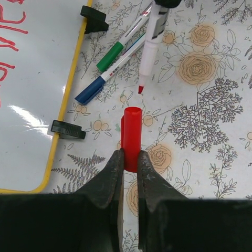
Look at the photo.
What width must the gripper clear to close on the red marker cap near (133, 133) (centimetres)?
1.2 centimetres
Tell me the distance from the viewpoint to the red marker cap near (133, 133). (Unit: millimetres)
136 millimetres
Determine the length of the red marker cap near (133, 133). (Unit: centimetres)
3.9 centimetres
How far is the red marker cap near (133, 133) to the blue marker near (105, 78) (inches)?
6.0 inches
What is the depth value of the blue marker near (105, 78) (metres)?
0.270 metres
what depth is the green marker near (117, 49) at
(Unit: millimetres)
275 millimetres
